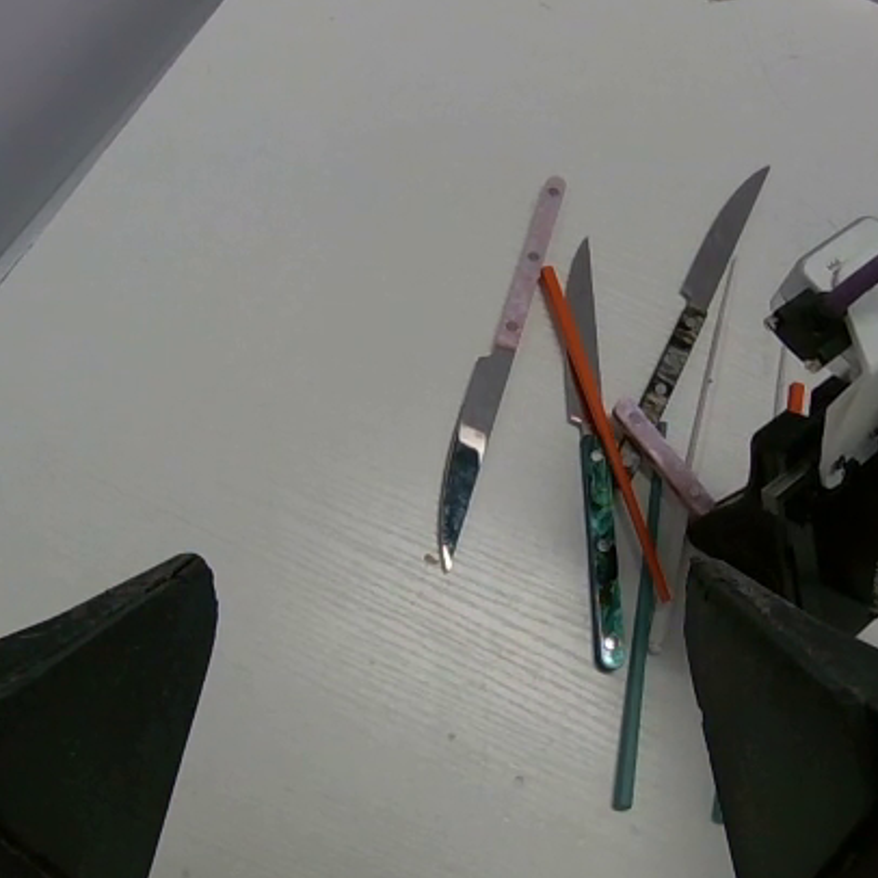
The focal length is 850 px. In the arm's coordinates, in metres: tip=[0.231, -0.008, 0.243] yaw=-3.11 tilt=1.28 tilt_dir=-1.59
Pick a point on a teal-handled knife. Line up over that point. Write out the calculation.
Teal-handled knife: pixel (595, 479)
Going straight down, the gripper lands at: (374, 728)
Gap right in the picture ≈ 0.101 m
Gap up in the picture ≈ 0.120 m
Picture right, in the arm's axes = (cos(yaw), sin(yaw)) = (cos(-3.11), sin(-3.11)) = (-1.000, -0.032)
Picture up, in the arm's axes = (-sin(yaw), cos(yaw)) = (0.032, -1.000)
Move = gap right × picture right + gap up × picture up = 0.101 × (-1.000, -0.032) + 0.120 × (0.032, -1.000) = (-0.097, -0.123) m
Goal = tip + move = (0.231, -0.008) + (-0.097, -0.123) = (0.134, -0.131) m
Distance to move = √((-0.097)² + (-0.123)²) = 0.157 m
Already lined up (within 0.02 m)? 0.157 ≥ 0.02, so no
